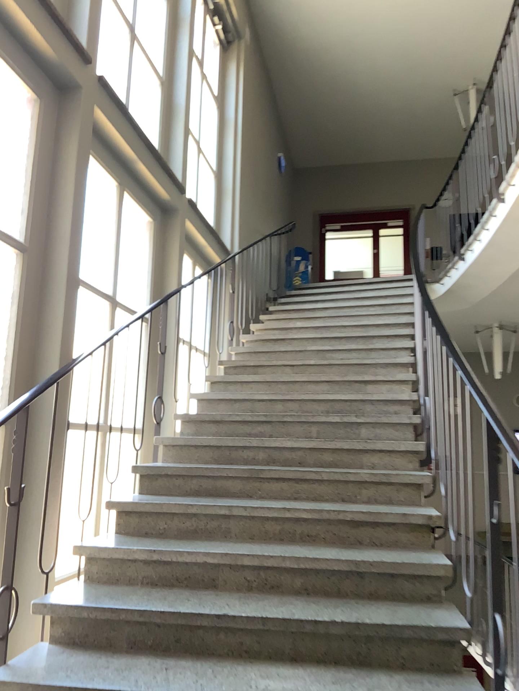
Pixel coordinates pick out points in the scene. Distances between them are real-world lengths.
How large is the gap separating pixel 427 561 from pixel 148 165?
10.3ft

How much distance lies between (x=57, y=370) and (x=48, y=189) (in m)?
0.98

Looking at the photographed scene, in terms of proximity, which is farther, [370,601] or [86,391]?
[86,391]

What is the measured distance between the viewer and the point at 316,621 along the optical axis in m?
2.08

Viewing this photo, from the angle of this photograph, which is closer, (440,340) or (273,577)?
(273,577)

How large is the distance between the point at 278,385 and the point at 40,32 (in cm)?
271

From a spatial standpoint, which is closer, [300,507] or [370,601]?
[370,601]

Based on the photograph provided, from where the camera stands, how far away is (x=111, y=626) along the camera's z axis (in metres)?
2.14

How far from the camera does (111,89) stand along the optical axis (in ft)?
12.1

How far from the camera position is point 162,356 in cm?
355

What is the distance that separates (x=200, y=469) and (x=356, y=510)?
39.6 inches

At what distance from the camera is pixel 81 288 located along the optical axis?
3.62 meters

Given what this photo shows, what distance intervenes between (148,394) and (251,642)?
1.70 meters

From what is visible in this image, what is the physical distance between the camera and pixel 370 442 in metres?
3.50

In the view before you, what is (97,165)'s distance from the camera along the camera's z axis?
377 centimetres

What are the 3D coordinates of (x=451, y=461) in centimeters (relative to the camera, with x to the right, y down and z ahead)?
(92, 59, 277)

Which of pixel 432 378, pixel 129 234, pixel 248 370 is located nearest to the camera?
pixel 432 378

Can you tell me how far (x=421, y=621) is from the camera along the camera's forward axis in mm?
2107

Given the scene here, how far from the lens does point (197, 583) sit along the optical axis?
95.2 inches

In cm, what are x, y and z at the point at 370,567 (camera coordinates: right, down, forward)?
(46, 95, 239)

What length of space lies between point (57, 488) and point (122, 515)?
344 mm

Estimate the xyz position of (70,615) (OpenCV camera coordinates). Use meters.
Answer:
(-0.70, 1.04, 2.17)

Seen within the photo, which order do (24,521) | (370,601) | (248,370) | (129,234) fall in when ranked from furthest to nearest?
(248,370), (129,234), (24,521), (370,601)
